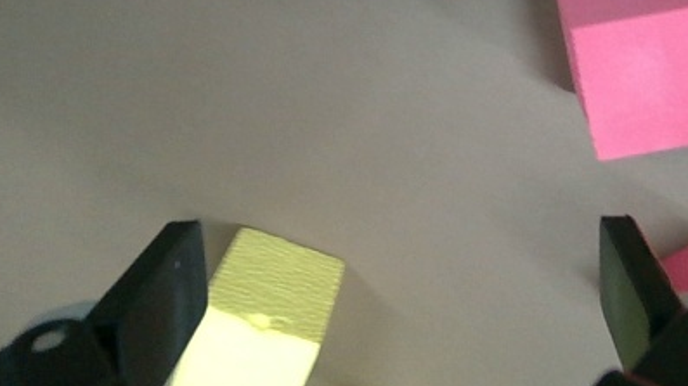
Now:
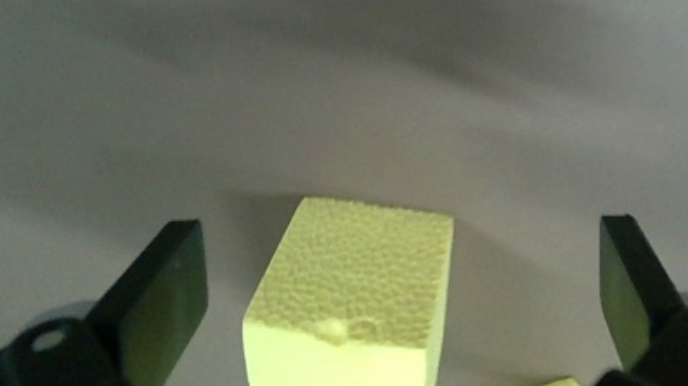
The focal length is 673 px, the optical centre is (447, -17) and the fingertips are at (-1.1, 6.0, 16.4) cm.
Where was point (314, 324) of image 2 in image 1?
[248, 315]
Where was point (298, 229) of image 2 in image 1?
[239, 249]
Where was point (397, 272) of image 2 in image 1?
[304, 292]
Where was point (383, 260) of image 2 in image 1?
[296, 282]
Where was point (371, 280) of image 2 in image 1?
[286, 293]
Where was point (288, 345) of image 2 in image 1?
[229, 324]
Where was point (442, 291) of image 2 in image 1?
[331, 310]
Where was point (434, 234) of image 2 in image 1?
[330, 271]
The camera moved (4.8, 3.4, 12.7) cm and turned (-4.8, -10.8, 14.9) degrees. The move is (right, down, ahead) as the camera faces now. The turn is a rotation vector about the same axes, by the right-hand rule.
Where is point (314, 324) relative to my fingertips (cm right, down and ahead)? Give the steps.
Match in image 1: (248, 315)
Lens distortion: small
Corrected for the turn = (248, 315) rotated by (4.8, 10.8, -14.9) degrees = (462, 262)
Parallax in x = 462 - 314 = 148 px
Pixels from centre = 462 - 447 = 15 px
Depth = (focal length × move right - pixels from centre × move ahead) / parallax = (673 × 4.8 - 15 × 12.7) / 148 = (3230.4 - 190.5) / 148 = 3039.9 / 148 = 20.5 cm
Right of the camera = (x - centre x) × depth / focal length = (314 - 447) × 20.5 / 673 = -4.1 cm
Down from the camera = (y - centre y) × depth / focal length = (324 - (-17)) × 20.5 / 673 = 10.4 cm
From the fingertips = (right, down, depth) - fingertips = (-4.1, 10.4, 20.5) - (-1.1, 6.0, 16.4) = (-3.0, 4.4, 4.1) cm
Between the fingers? no
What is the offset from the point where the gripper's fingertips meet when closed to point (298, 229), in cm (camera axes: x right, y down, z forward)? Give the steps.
Match in image 1: (239, 249)
Lens distortion: small
Corrected for the turn = (239, 249) rotated by (4.8, 10.8, -14.9) degrees = (437, 205)
Parallax in x = 437 - 298 = 139 px
Pixels from centre = 437 - 447 = -10 px
Depth = (focal length × move right - pixels from centre × move ahead) / parallax = (673 × 4.8 - (-10) × 12.7) / 139 = (3230.4 - (-127)) / 139 = 3357.4 / 139 = 24.2 cm
Right of the camera = (x - centre x) × depth / focal length = (298 - 447) × 24.2 / 673 = -5.4 cm
Down from the camera = (y - centre y) × depth / focal length = (229 - (-17)) × 24.2 / 673 = 8.8 cm
From the fingertips = (right, down, depth) - fingertips = (-5.4, 8.8, 24.2) - (-1.1, 6.0, 16.4) = (-4.3, 2.8, 7.8) cm
Between the fingers? no
